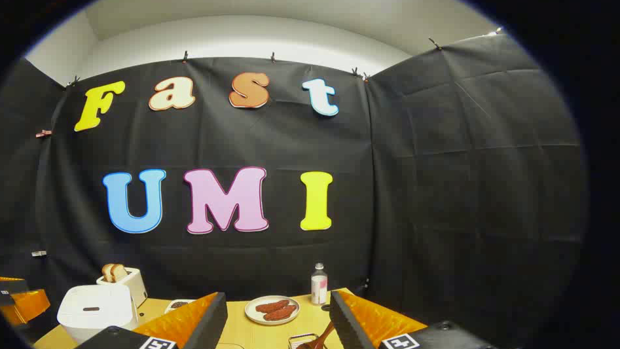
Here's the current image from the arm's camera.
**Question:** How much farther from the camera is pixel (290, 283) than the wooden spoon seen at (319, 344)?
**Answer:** 0.557 m

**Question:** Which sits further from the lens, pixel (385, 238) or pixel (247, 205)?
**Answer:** pixel (385, 238)

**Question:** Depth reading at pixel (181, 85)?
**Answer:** 0.825 m

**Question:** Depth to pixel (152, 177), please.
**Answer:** 0.709 m

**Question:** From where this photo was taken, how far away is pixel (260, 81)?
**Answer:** 1.030 m

